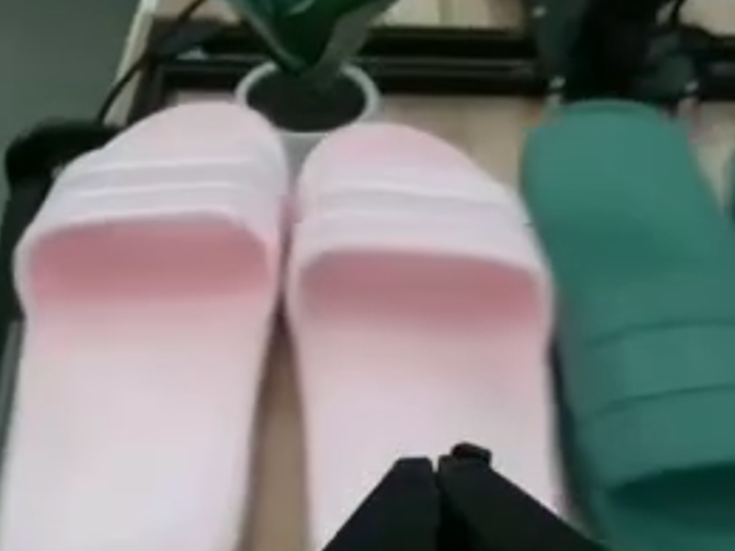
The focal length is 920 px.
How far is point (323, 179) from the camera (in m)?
0.370
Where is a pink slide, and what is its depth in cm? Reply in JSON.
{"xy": [151, 241], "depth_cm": 32.3}
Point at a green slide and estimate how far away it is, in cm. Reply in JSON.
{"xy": [727, 428], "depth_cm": 28.6}
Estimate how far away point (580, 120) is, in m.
0.418
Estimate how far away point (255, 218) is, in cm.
33.0
